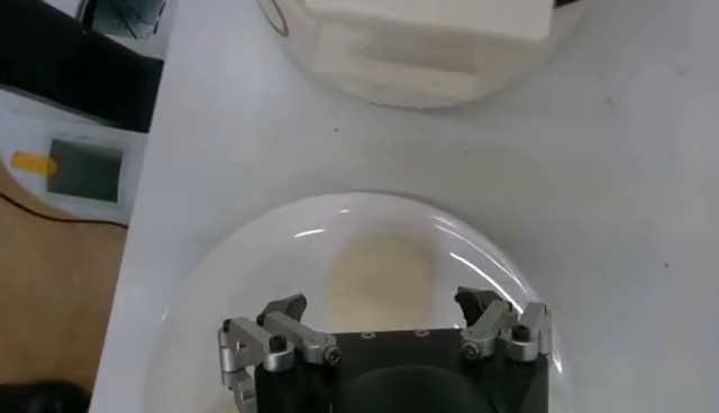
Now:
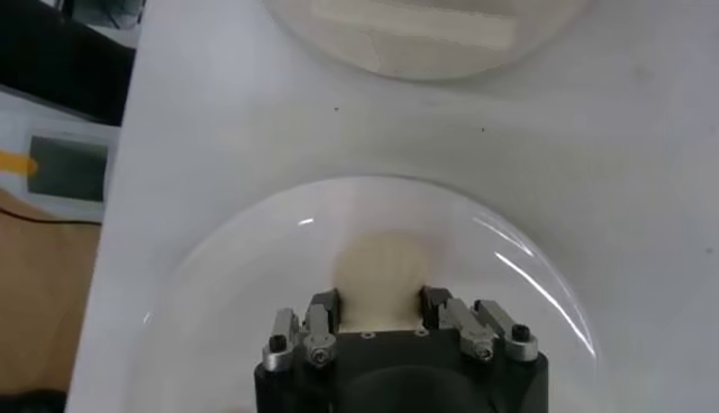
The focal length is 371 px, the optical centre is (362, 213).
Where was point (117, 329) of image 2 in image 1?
[139, 321]
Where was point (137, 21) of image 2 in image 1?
[153, 31]
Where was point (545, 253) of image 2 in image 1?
[519, 263]
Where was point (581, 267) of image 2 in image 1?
[551, 277]
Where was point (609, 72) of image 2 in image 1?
[582, 101]
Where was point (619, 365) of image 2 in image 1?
[583, 365]
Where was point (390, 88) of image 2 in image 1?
[384, 113]
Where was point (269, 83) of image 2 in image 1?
[276, 107]
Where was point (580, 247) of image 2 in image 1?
[551, 258]
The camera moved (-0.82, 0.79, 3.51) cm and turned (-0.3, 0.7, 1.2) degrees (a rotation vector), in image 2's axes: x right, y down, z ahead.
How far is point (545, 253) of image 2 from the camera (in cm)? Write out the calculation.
Match in image 1: (519, 263)
Lens distortion: small
Corrected for the turn = (519, 263) rotated by (0.3, -0.7, -1.2) degrees = (515, 258)
Disparity in x = 515 − 545 = -30 px
Pixels from centre = 515 − 362 = 153 px
Depth = (focal length × move right − pixels from centre × move ahead) / disparity = (371 × (-0.82) − 153 × 3.51) / (-30) = (-304.22 − 537.03) / (-30) = -841.25 / (-30) = 28.0 cm
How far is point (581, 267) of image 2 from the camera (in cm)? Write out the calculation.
Match in image 1: (551, 277)
Lens distortion: small
Corrected for the turn = (551, 277) rotated by (0.3, -0.7, -1.2) degrees = (546, 271)
Disparity in x = 546 − 581 = -35 px
Pixels from centre = 546 − 362 = 184 px
Depth = (focal length × move right − pixels from centre × move ahead) / disparity = (371 × (-0.82) − 184 × 3.51) / (-35) = (-304.22 − 645.84) / (-35) = -950.06 / (-35) = 27.1 cm
